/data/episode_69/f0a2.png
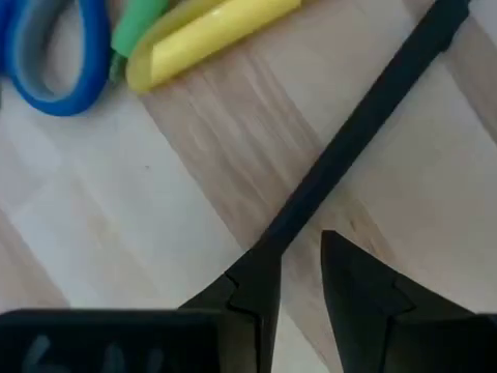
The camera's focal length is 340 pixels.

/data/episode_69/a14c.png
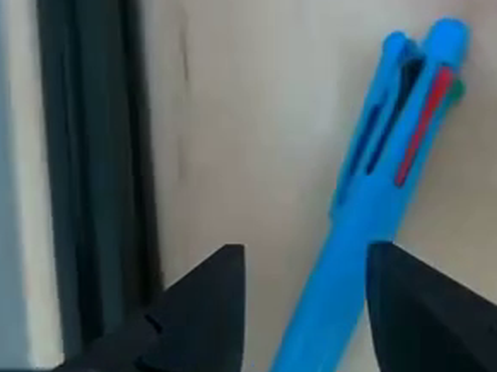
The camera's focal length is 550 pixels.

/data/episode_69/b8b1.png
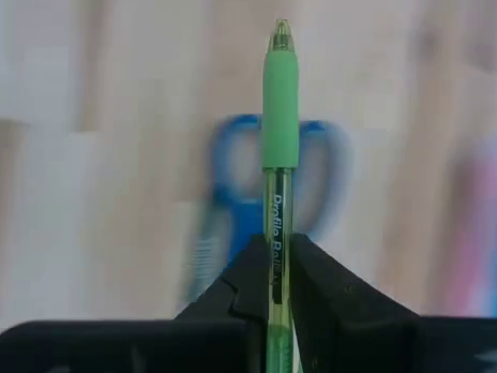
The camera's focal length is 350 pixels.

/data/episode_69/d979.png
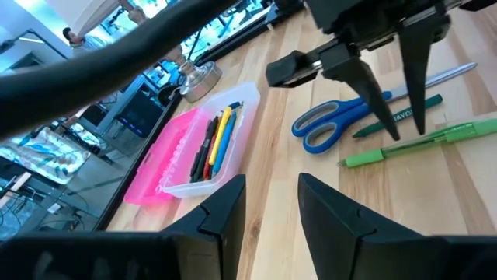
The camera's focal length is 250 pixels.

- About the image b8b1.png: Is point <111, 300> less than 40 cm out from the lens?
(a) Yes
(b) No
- a
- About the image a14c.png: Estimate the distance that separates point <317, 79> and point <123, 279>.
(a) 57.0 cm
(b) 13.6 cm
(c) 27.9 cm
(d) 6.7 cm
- d
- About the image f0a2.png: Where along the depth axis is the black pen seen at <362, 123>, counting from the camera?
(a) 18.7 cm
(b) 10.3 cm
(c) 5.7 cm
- b
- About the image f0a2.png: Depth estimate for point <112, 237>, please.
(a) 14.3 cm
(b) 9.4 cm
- a
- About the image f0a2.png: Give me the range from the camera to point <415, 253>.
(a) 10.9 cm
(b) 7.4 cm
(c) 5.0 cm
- a
